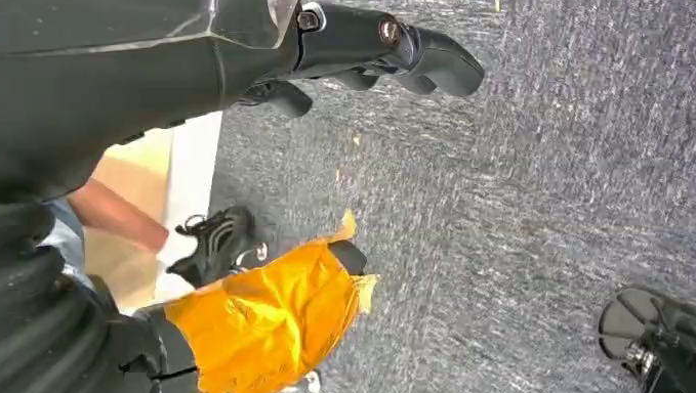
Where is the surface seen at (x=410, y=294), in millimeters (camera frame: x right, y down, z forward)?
(107, 167, 747)

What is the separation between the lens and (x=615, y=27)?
50.1 centimetres

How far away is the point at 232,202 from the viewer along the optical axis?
3.863 ft

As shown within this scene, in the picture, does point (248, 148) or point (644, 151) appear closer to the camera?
point (644, 151)

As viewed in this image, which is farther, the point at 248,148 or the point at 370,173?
the point at 248,148

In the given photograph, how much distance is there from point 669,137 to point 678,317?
0.640 ft

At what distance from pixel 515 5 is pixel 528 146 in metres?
0.198

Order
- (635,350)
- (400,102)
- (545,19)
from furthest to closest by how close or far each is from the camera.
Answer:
(400,102) → (545,19) → (635,350)

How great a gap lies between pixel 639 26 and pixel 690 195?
201 mm

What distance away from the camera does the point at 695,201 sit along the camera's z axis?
1.473 feet

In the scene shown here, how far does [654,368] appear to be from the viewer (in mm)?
393

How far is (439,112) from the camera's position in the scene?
2.273 feet

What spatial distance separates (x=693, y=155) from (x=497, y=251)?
0.264 m

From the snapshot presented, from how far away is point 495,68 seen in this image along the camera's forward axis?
617 mm

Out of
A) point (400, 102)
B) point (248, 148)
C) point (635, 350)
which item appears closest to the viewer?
point (635, 350)

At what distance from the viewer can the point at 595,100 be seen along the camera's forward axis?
1.708ft

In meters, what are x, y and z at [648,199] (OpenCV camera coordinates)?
(0.342, 0.003, 0.482)

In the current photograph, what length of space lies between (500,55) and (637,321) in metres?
0.383

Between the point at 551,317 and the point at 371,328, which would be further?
the point at 371,328

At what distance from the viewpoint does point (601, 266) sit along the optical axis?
1.710 feet

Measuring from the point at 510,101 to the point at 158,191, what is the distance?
97.8cm

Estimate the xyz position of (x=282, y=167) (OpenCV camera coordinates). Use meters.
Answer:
(-0.149, -0.067, 1.011)

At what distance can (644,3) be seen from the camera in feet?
1.572
